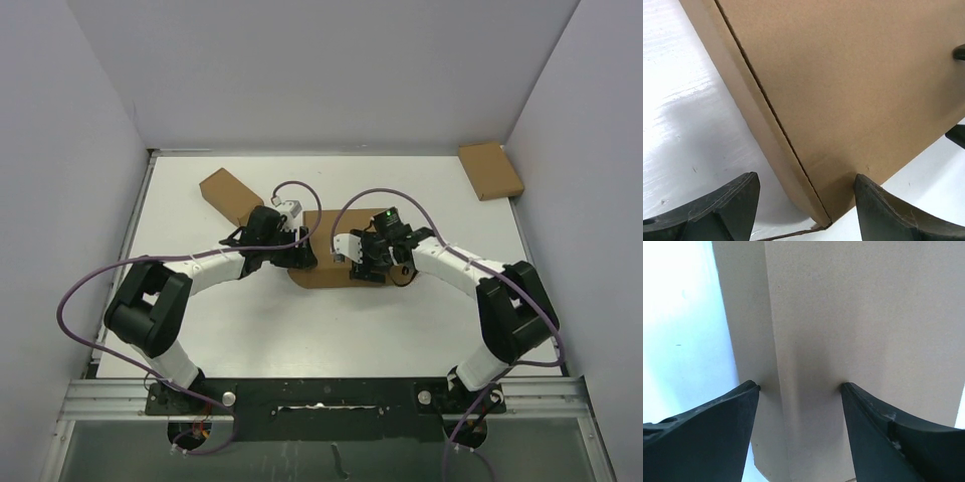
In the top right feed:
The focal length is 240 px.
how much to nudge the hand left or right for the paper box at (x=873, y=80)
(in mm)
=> Right 41 mm.
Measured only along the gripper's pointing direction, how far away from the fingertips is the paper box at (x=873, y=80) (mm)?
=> 44 mm.
